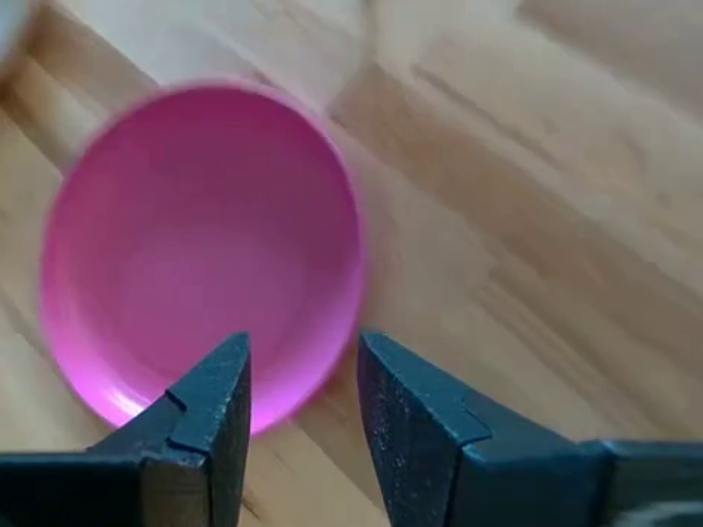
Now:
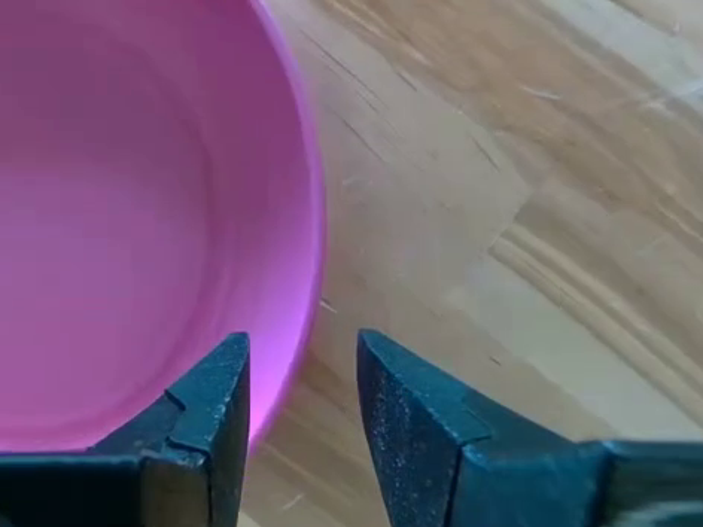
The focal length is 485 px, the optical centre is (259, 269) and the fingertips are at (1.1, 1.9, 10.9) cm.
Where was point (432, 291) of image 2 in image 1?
[435, 319]
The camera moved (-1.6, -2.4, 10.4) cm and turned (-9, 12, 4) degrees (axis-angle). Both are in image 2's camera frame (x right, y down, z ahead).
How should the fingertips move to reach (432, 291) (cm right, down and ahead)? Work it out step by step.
Match in image 1: (435, 319)
Lens distortion: small
With the camera's turn undone = (435, 319) rotated by (9, -12, -4) degrees = (327, 234)
Disparity in x = 327 - 432 = -105 px
Pixels from centre = 327 - 259 = 68 px
Depth = (focal length · move right - pixels from centre · move ahead) / disparity = (485 · (-1.6) - 68 · 10.4) / (-105) = (-776 - 707.2) / (-105) = -1483.2 / (-105) = 14.1 cm
Right of the camera = (x - centre x) · depth / focal length = (432 - 259) · 14.1 / 485 = 5.0 cm
Down from the camera = (y - centre y) · depth / focal length = (291 - 269) · 14.1 / 485 = 0.6 cm
From the fingertips = (right, down, depth) - fingertips = (5.0, 0.6, 14.1) - (1.1, 1.9, 10.9) = (3.9, -1.3, 3.2) cm
Would closing now pinch that exact spot? no
